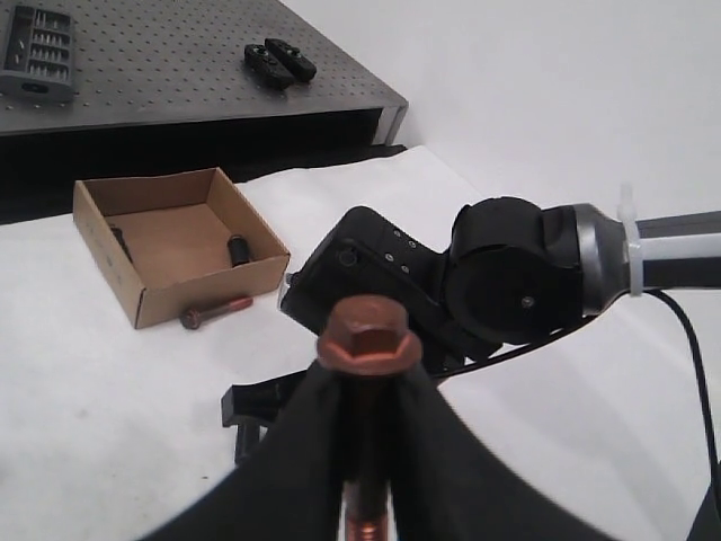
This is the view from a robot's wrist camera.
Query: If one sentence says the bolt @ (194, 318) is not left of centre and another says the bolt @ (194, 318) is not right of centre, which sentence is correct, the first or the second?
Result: the second
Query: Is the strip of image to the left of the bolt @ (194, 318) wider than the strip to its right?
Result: no
